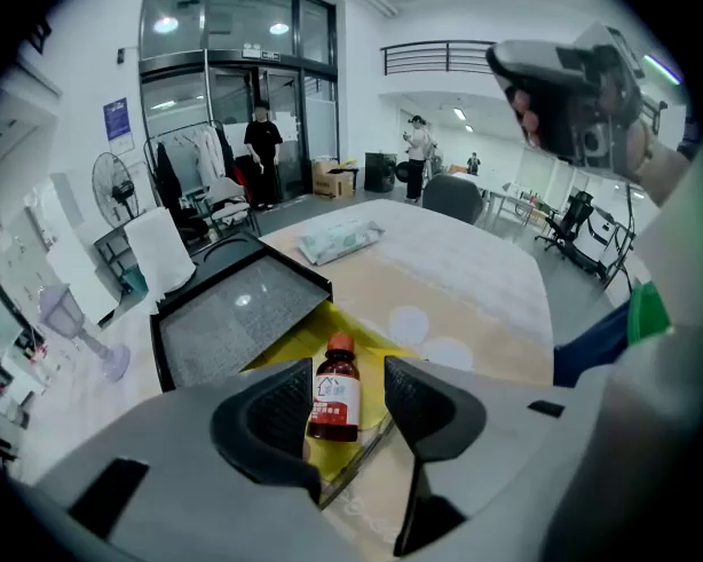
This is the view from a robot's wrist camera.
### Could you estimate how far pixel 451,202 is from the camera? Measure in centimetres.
107.8 centimetres.

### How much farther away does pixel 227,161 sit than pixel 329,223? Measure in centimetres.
118.0 centimetres.

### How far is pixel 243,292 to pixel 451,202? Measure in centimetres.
135.4 centimetres.

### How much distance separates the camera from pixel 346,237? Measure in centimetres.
38.4 centimetres.

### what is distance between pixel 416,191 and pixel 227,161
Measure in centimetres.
323.7 centimetres.

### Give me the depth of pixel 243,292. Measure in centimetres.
21.8 centimetres.

